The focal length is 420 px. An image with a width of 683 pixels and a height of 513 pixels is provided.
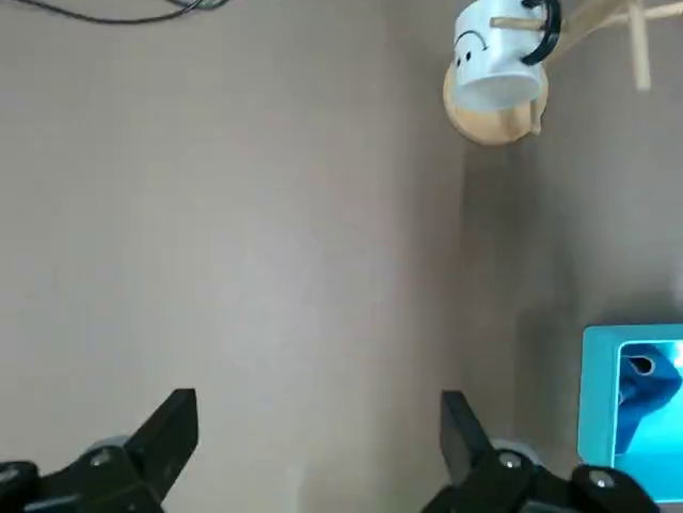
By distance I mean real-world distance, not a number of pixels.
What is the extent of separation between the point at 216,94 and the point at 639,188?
0.654 meters

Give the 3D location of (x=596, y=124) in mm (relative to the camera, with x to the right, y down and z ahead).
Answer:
(377, -206, 612)

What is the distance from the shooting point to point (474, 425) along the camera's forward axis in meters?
0.115

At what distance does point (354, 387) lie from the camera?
669mm

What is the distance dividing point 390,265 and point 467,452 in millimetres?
540

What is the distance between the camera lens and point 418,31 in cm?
59.7

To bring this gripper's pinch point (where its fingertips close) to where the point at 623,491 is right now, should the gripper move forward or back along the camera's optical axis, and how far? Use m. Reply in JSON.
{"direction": "back", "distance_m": 0.071}

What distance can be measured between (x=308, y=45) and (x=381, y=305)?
40.2 cm

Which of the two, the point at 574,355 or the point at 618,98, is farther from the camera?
the point at 574,355

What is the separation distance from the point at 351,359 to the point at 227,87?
0.456m

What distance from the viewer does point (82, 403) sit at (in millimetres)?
675

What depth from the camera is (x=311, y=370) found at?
66.6 centimetres

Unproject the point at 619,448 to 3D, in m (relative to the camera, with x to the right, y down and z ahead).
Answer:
(0.444, 0.299, 0.660)

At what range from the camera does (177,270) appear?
64.6 centimetres

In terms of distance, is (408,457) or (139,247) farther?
(408,457)

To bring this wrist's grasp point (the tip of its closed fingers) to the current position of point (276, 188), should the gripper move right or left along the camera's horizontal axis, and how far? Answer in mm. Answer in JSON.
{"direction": "left", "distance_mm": 92}

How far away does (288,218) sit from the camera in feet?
2.079

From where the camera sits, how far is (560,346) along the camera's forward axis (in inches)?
25.93

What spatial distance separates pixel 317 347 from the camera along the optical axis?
0.660m

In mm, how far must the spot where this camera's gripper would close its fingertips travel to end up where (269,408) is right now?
563

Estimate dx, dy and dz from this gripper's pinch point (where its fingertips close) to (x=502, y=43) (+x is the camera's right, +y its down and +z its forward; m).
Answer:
(0.161, -0.262, 0.239)

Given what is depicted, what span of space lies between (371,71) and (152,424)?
596mm

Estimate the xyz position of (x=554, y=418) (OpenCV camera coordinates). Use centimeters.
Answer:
(34.7, 25.6, 67.5)

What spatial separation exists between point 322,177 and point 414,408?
0.397 meters

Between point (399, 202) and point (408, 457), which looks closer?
point (399, 202)
